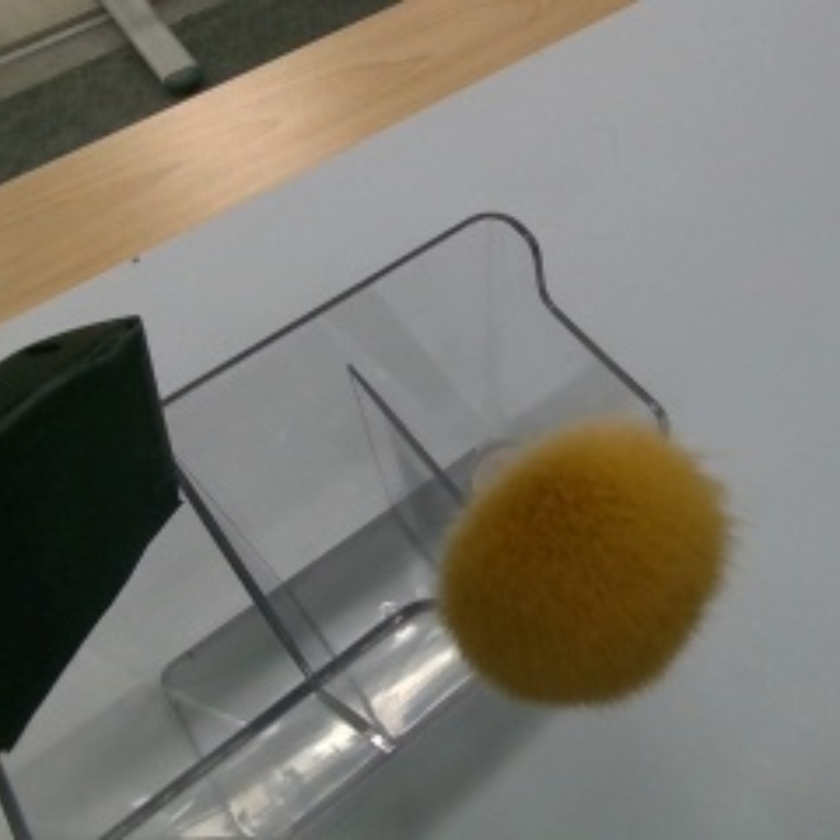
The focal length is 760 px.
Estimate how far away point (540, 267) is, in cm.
16.3
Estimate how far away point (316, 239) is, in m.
0.296
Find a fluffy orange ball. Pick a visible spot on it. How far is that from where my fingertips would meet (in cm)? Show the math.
Where the fingertips would meet: at (534, 387), depth ≈ 10.8 cm
Fluffy orange ball: at (582, 565), depth ≈ 7.3 cm
Ahead = object depth − fingertip depth = 7.3 − 10.8 = -3.5 cm
Right of the fingertips ≈ 0.3 cm
Down from the fingertips ≈ 1.9 cm
Total distance = √(ahead² + right² + down²) = √((-3.5)² + 0.3² + 1.9²) = 4.0 cm
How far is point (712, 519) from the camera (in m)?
0.076
